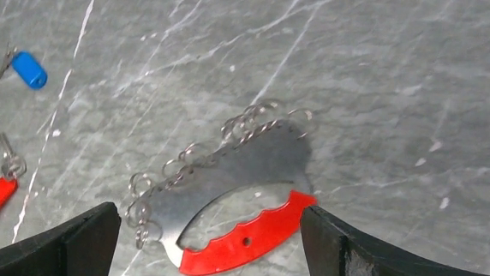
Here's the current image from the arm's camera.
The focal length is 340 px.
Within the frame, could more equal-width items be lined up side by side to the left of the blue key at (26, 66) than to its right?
No.
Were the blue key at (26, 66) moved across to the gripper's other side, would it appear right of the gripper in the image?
Yes.
